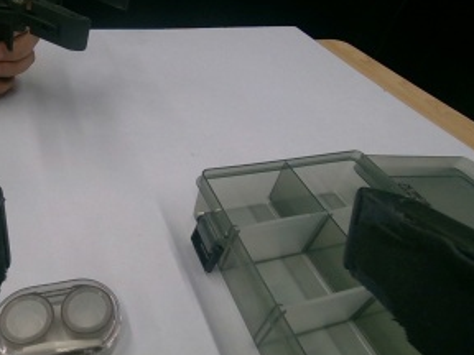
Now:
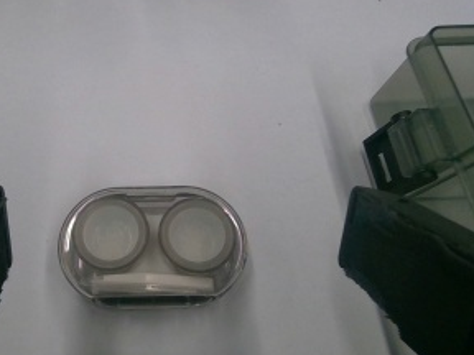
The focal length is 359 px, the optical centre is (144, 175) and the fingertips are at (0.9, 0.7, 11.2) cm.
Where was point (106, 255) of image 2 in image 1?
[24, 334]
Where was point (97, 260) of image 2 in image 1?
[18, 338]
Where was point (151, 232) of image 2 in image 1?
[56, 313]
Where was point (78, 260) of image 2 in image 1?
[4, 342]
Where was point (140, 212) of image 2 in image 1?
[47, 301]
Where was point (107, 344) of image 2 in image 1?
out of view
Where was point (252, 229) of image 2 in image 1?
[128, 304]
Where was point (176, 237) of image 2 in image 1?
[73, 313]
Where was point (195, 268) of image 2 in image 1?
[87, 331]
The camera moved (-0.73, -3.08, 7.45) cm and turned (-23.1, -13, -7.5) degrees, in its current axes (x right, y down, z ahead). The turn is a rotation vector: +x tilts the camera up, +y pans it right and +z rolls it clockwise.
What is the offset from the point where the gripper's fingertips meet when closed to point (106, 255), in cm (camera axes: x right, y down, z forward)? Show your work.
Same point in image 1: (24, 334)
Lens distortion: small
With the camera's turn undone = (24, 334) rotated by (23.1, 13, 7.5) degrees = (108, 167)
Shift in y = 167 - 255 = -88 px
Pixels from centre = 167 - 175 = -8 px
Depth = (focal length * move down - pixels from centre * move ahead) / shift = (359 * (-3.08) - (-8) * 7.45) / (-88) = (-1105.72 - (-59.6)) / (-88) = -1046.12 / (-88) = 11.9 cm
Right of the camera = (x - centre x) * depth / focal length = (106 - 144) * 11.9 / 359 = -1.3 cm
Down from the camera = (y - centre y) * depth / focal length = (255 - 175) * 11.9 / 359 = 2.7 cm
Offset = (right, down, depth) - fingertips = (-1.3, 2.7, 11.9) - (0.9, 0.7, 11.2) = (-2.2, 2.0, 0.7) cm
Between the fingers? no
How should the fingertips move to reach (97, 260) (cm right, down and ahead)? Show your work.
Same point in image 1: (18, 338)
Lens distortion: small
With the camera's turn undone = (18, 338) rotated by (23.1, 13, 7.5) degrees = (103, 169)
Shift in y = 169 - 260 = -91 px
Pixels from centre = 169 - 175 = -6 px
Depth = (focal length * move down - pixels from centre * move ahead) / shift = (359 * (-3.08) - (-6) * 7.45) / (-91) = (-1105.72 - (-44.7)) / (-91) = -1061.02 / (-91) = 11.7 cm
Right of the camera = (x - centre x) * depth / focal length = (97 - 144) * 11.7 / 359 = -1.5 cm
Down from the camera = (y - centre y) * depth / focal length = (260 - 175) * 11.7 / 359 = 2.8 cm
Offset = (right, down, depth) - fingertips = (-1.5, 2.8, 11.7) - (0.9, 0.7, 11.2) = (-2.4, 2.1, 0.5) cm
Between the fingers? no
